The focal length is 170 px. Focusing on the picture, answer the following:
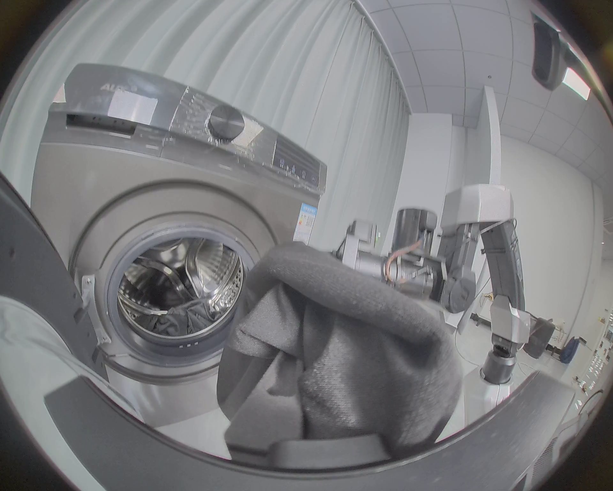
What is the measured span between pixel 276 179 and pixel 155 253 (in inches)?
17.45

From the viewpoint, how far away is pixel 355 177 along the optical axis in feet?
4.332

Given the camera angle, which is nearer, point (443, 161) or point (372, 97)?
point (372, 97)

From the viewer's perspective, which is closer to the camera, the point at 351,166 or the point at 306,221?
the point at 306,221

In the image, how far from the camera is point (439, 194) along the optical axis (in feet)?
6.035

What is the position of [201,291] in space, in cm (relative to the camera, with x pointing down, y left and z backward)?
(17.5, 39.4, -54.8)

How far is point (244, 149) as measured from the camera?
0.250 meters

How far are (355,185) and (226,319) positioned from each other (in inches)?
53.60

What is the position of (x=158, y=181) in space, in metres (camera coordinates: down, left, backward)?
(-0.090, 0.210, -0.177)

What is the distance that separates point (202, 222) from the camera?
0.842 feet

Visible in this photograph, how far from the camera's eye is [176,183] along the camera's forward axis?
20.1 cm

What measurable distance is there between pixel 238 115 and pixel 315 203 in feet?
0.919

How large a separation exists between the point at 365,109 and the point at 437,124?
1785 millimetres

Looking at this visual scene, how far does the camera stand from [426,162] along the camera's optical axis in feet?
6.366

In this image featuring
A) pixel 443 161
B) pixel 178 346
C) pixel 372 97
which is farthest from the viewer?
pixel 443 161

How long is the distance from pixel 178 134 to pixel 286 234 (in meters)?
0.293

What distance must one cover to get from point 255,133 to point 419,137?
9.632ft

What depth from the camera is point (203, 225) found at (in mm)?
258

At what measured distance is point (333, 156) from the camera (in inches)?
41.21

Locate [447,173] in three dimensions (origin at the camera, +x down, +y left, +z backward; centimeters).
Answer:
(-98.9, -196.8, -174.9)

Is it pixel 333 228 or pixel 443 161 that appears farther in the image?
pixel 443 161

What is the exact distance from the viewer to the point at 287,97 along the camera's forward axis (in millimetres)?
665

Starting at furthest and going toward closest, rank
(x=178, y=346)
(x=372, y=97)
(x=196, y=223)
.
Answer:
(x=372, y=97), (x=178, y=346), (x=196, y=223)
